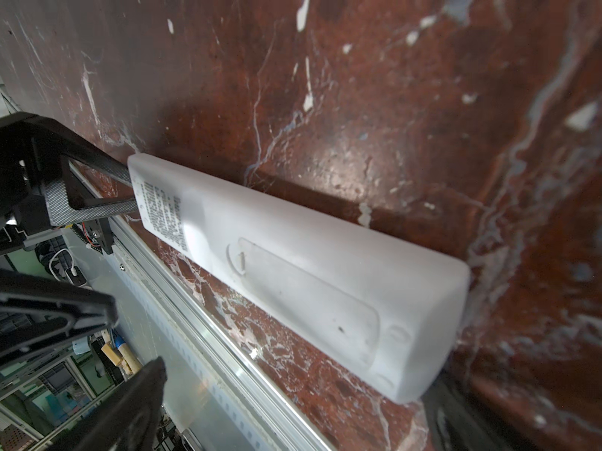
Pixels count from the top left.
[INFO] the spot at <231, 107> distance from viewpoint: 11 centimeters
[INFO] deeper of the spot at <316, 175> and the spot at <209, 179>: the spot at <209, 179>
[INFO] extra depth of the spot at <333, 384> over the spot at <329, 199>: 4 centimeters
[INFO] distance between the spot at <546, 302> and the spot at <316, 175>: 7 centimeters
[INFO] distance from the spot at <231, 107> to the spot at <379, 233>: 8 centimeters
